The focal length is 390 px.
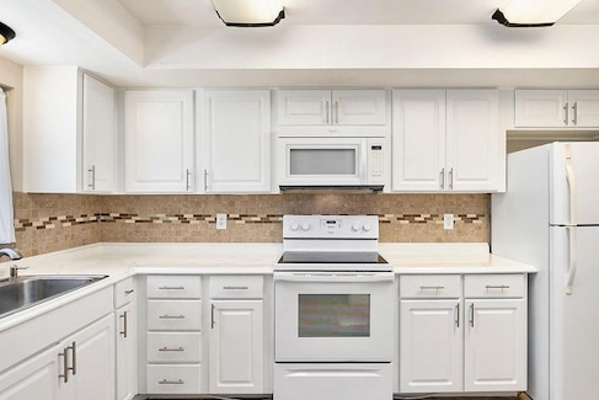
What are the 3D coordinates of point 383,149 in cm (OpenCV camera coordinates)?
(56, -33, 255)

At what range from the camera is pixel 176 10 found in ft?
7.32

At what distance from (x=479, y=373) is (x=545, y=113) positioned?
1833mm

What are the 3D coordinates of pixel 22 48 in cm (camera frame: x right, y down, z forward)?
(-148, -81, 220)

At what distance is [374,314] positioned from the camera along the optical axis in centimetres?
240

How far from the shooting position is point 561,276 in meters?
2.16

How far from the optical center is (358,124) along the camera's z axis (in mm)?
2707

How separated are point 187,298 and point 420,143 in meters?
1.88

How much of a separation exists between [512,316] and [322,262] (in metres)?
1.26

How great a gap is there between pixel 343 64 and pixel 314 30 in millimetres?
274

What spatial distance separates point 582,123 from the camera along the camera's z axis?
104 inches

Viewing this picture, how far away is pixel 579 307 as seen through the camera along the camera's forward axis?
2.15 metres

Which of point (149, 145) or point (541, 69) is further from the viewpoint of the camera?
point (149, 145)

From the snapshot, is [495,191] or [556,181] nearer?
[556,181]

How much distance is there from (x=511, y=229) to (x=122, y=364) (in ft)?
8.70

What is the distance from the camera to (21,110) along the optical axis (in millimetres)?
2462

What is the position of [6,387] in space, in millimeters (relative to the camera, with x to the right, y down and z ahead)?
(-1054, 677, 1459)

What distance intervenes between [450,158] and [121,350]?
243 centimetres

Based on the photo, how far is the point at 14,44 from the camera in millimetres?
2153

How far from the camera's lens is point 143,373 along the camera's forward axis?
2.50 meters

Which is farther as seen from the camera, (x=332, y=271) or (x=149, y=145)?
(x=149, y=145)
